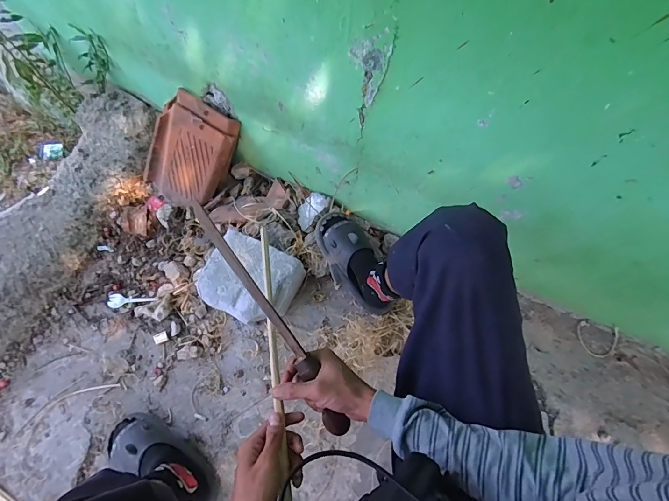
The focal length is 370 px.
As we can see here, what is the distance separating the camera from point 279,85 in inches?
31.24

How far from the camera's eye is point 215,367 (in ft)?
3.084

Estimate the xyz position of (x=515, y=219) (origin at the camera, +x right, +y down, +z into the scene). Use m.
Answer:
(0.368, -0.062, 0.750)

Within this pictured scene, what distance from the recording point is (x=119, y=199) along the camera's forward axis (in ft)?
3.628

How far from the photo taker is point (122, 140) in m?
1.132

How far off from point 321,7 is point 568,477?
71.1cm

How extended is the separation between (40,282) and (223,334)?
51.8 cm

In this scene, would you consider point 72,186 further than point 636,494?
Yes

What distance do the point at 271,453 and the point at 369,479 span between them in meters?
0.466

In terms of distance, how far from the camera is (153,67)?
98.7 cm

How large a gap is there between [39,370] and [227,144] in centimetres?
75.2

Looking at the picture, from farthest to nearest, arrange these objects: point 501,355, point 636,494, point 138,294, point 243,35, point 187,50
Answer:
point 138,294 → point 187,50 → point 243,35 → point 501,355 → point 636,494

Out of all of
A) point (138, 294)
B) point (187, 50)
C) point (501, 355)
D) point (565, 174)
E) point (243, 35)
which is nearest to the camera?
point (501, 355)

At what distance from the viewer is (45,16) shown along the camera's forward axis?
3.440 feet

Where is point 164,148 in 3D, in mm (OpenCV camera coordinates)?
(-485, -292, 1053)

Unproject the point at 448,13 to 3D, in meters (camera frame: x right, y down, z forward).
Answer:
(0.155, -0.323, 0.502)

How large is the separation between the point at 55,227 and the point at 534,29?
120.8 cm

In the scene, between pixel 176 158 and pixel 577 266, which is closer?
pixel 577 266

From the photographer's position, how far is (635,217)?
2.017 ft

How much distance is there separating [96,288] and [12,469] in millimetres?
442

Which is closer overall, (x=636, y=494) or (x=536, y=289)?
(x=636, y=494)

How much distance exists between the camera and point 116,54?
3.370 feet

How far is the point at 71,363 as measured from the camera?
943mm
